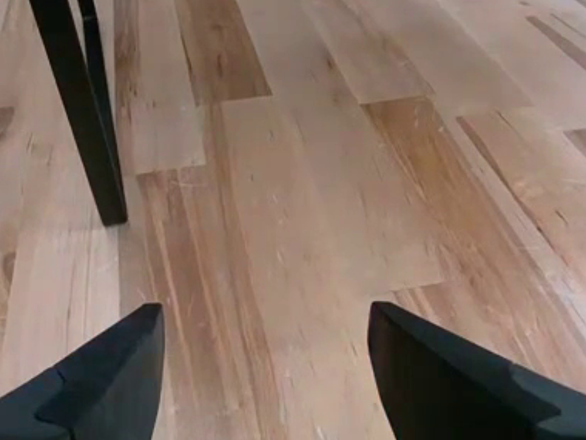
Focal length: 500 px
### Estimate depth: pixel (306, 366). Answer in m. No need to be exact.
0.17m

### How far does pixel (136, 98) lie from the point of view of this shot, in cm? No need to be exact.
27cm

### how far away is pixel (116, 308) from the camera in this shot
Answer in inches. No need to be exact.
7in

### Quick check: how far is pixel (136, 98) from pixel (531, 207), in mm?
200mm

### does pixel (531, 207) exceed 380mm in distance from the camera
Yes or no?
no

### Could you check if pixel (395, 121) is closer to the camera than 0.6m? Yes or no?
yes

